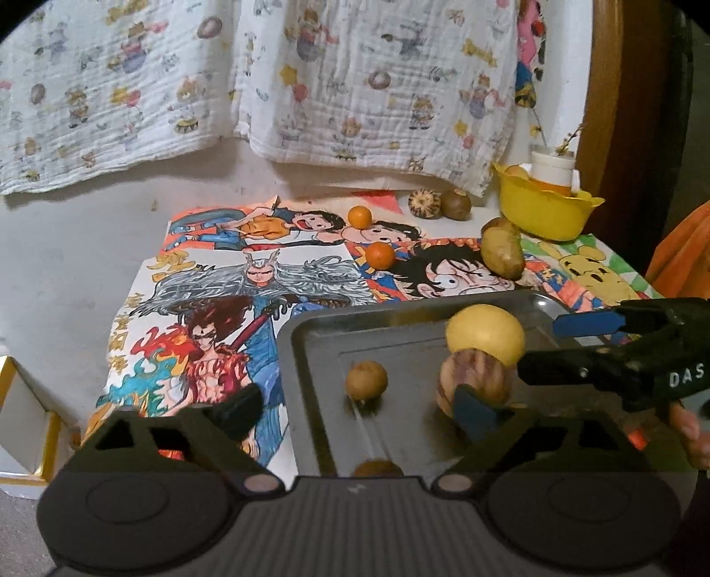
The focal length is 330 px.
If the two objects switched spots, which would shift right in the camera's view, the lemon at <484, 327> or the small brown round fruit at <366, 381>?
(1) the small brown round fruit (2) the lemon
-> 1
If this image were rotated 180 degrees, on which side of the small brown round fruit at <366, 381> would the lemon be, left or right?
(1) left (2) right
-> 1
